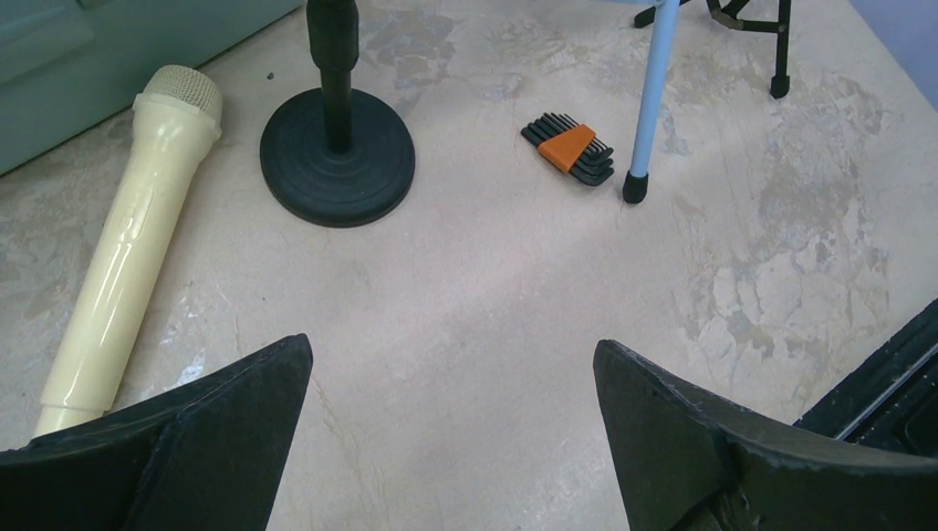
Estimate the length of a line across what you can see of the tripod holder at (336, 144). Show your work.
Actual size: about 8.9 cm
Opposite edges: (260, 144), (373, 97)
Size in pixels = sqrt((373 - 260)^2 + (144 - 97)^2) = 122 px
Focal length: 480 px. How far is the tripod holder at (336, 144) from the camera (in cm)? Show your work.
Distance from the camera = focal length * actual size / size in pixels = 480 * 8.9 / 122 = 35.0 cm
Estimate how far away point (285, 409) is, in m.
0.127
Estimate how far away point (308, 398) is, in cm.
30.2
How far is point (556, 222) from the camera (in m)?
0.382
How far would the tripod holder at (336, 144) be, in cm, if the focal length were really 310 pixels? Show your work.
Distance from the camera = focal length * actual size / size in pixels = 310 * 8.9 / 122 = 22.6 cm
